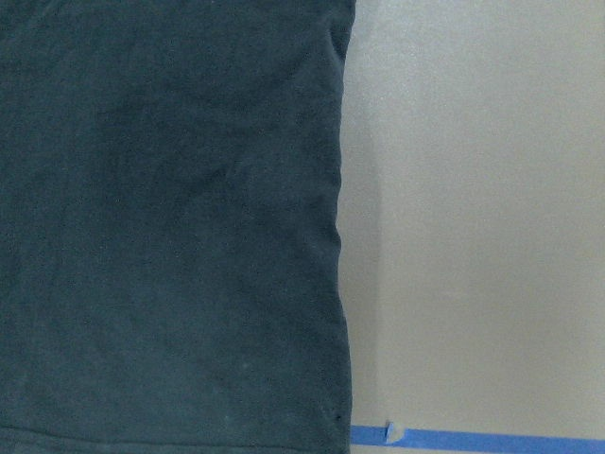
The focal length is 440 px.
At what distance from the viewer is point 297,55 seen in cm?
25.9

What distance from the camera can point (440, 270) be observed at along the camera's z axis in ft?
0.816

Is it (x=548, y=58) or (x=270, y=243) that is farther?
(x=548, y=58)

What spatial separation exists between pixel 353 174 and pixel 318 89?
54 mm

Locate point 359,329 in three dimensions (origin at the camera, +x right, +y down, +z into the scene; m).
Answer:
(0.031, 0.058, 0.245)

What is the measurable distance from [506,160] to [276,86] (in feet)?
0.465

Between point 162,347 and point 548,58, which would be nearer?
point 162,347

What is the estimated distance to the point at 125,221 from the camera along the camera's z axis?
246mm

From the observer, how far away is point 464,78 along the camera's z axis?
0.861 ft

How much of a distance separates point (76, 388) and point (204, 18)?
0.727 feet

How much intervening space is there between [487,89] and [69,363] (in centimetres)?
28.6

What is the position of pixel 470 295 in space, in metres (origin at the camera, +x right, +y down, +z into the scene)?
(0.094, 0.040, 0.247)

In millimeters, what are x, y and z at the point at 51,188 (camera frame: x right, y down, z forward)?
(-142, -21, 247)

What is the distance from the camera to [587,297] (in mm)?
247

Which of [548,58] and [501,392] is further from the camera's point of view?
[548,58]

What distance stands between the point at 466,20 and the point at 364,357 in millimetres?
211

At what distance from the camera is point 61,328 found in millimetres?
240

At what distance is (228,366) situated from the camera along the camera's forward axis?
0.780 ft

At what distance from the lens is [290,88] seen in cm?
25.7

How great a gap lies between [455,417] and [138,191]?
216mm

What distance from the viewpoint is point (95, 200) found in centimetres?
24.7
